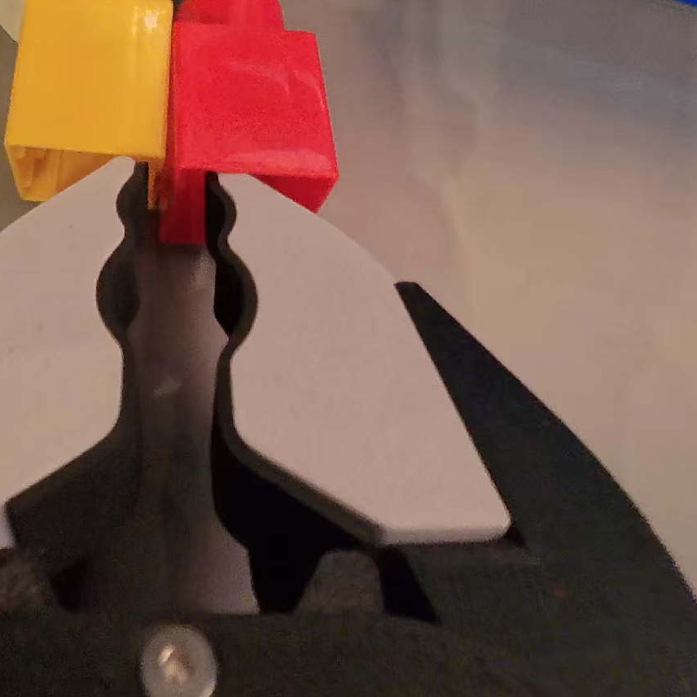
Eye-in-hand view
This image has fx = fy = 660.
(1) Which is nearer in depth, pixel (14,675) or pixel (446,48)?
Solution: That's pixel (14,675).
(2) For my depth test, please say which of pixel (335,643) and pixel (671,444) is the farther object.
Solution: Pixel (671,444) is more distant.
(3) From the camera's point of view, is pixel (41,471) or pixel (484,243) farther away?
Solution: pixel (484,243)
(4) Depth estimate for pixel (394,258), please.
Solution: Around 171 mm.
